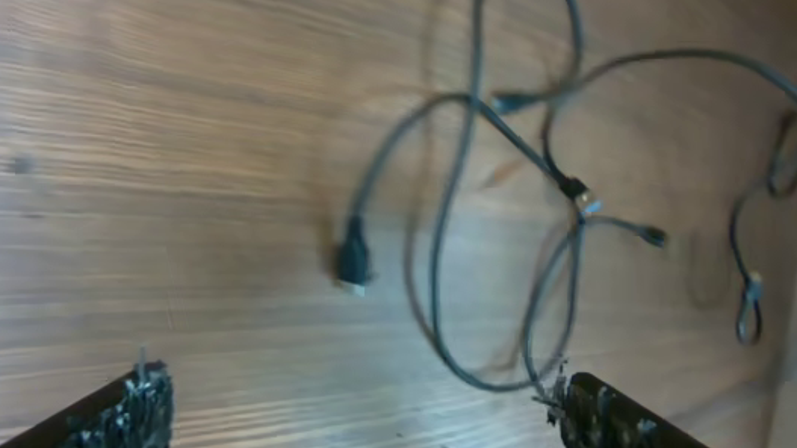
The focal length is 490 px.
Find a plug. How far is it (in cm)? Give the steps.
Position in the image: (354, 256)
Opposite edges: (353, 217), (353, 292)
Apparent size = 292 - 217 = 75 px
Actual size: about 5.0 cm
Distance from the camera = focal length * actual size / apparent size = 490 * 5.0 / 75 = 32.7 cm
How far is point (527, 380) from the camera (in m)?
0.429
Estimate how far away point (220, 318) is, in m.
0.282
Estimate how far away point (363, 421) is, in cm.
34.2
